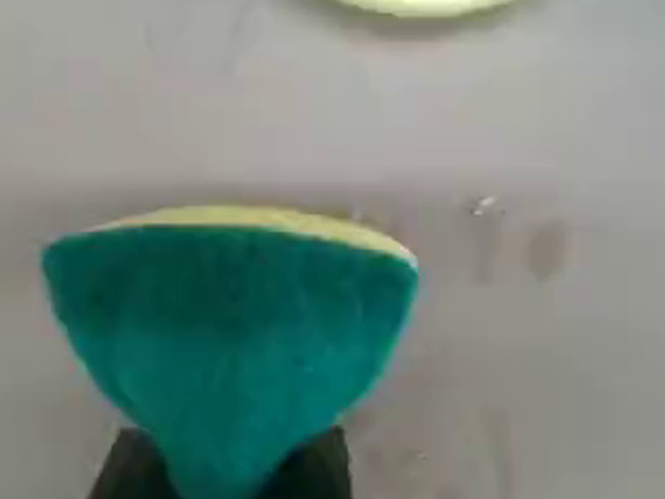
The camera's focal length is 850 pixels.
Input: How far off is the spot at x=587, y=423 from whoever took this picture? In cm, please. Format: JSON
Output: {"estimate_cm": 28.2}
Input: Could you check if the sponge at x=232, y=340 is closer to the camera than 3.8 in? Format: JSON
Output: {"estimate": false}
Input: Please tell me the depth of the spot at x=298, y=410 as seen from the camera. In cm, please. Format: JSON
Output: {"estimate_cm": 12.8}
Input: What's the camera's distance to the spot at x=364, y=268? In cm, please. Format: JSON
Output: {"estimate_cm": 13.2}
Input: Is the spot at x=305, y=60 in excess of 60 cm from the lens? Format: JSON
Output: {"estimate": false}
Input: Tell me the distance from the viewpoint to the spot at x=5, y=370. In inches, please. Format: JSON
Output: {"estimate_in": 11.1}
